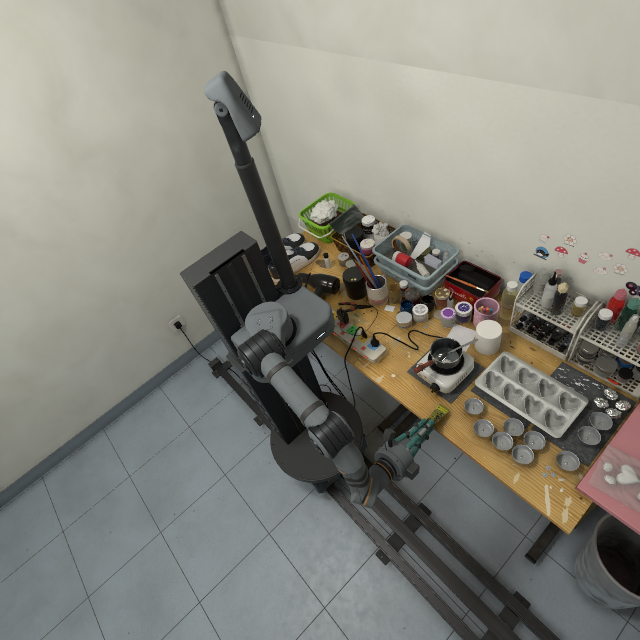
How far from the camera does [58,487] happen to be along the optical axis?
235.2cm

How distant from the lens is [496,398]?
133.5cm

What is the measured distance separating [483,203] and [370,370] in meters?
0.69

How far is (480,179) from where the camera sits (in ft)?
4.53

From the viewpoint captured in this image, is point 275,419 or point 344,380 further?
point 344,380

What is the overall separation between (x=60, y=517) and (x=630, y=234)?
9.008 ft

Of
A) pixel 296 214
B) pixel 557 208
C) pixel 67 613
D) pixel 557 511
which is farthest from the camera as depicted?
pixel 296 214

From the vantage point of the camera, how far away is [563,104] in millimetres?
1050

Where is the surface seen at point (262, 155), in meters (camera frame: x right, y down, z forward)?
(-0.317, -0.906, 2.355)

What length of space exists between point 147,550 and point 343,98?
2181 mm

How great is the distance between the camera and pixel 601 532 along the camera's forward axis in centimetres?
152.7

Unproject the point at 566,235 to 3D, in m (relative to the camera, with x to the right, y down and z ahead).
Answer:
(0.733, -0.251, 1.271)

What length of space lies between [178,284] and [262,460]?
106.9 centimetres

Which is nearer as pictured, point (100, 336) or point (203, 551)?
point (203, 551)

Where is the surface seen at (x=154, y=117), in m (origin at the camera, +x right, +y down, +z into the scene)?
(-0.735, -0.899, 1.899)

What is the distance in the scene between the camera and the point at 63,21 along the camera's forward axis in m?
1.54

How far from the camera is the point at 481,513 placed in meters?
1.84

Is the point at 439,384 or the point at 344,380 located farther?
the point at 344,380

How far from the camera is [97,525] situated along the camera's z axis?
216.5 cm

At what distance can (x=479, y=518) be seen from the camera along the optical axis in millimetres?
1829

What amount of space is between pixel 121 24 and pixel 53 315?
1285 millimetres

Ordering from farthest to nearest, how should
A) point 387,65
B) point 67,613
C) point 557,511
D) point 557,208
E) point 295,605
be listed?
point 67,613 > point 295,605 > point 387,65 > point 557,208 > point 557,511

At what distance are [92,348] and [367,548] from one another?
5.516 ft
